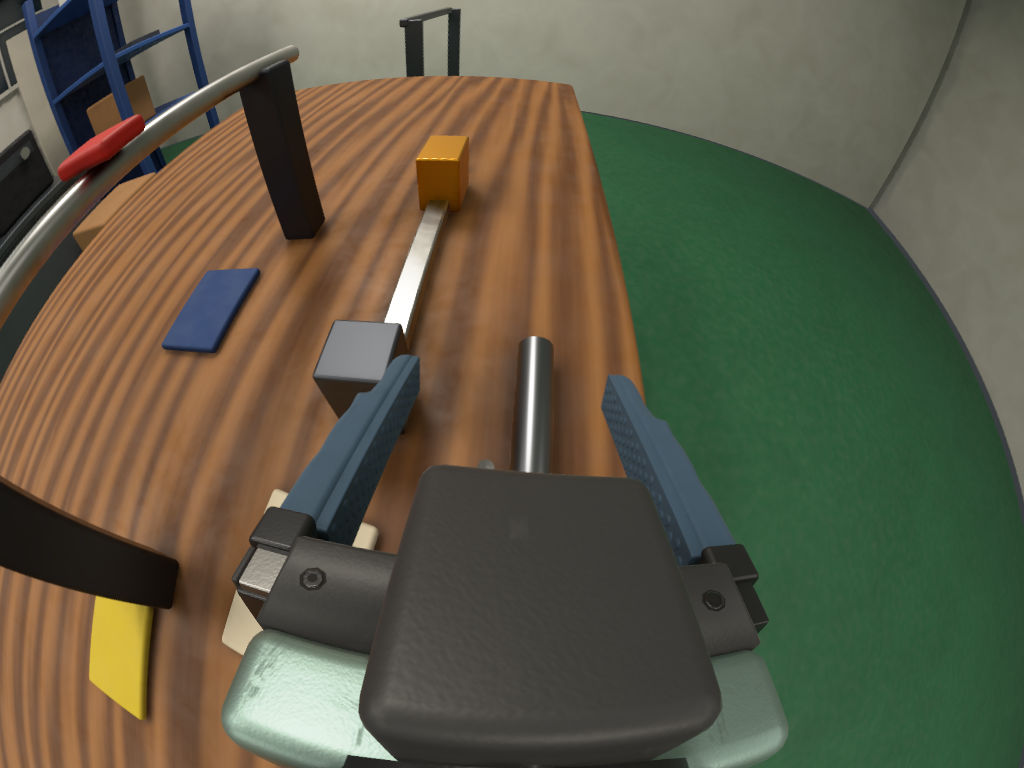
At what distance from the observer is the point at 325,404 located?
297mm

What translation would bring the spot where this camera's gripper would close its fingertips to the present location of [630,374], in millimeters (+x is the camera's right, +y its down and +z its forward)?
(105, -8, 166)

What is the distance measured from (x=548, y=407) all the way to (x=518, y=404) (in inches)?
0.86

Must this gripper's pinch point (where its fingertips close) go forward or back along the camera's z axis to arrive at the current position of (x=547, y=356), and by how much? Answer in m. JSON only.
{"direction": "forward", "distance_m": 0.136}

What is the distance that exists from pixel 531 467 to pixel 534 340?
0.349 feet

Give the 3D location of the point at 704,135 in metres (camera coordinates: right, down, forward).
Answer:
(1.847, -2.385, 2.897)

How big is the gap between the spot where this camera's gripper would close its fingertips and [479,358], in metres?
0.167

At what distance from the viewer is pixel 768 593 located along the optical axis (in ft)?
3.018

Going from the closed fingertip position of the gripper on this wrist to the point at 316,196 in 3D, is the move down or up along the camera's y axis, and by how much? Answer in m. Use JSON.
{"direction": "up", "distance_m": 0.226}

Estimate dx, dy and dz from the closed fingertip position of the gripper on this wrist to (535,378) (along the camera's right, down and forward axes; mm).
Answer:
(17, -3, 121)

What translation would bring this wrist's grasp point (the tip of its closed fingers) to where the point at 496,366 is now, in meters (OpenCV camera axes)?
(-0.014, -0.014, 0.160)

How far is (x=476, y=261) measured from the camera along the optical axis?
1.314ft

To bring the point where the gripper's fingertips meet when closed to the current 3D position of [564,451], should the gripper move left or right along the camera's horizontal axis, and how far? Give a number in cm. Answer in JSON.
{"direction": "right", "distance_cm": 3.9}

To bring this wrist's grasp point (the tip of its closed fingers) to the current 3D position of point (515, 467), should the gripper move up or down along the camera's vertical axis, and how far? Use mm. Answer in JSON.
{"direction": "down", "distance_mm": 56}

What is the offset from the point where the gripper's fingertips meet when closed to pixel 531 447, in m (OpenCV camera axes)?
(0.013, 0.043, 0.091)

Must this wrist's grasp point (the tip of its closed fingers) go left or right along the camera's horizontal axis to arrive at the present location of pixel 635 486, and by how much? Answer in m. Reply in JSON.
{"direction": "right", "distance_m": 0.016}

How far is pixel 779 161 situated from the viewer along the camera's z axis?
9.568 ft

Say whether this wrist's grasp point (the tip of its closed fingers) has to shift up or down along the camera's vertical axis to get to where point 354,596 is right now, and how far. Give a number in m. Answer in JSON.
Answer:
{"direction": "down", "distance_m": 0.033}

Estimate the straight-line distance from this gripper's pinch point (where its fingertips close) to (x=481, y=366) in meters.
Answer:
0.162

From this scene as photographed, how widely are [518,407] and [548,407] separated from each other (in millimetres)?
22
